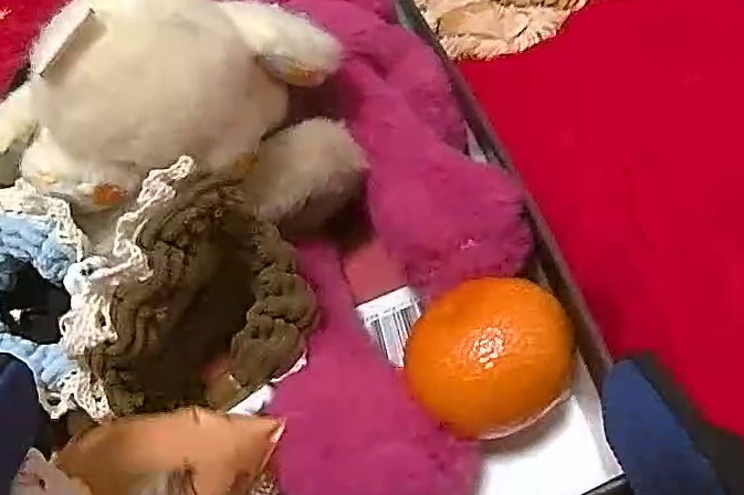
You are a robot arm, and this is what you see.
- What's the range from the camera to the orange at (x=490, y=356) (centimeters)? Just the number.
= 13.2
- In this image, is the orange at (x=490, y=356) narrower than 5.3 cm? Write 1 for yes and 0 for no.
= 1
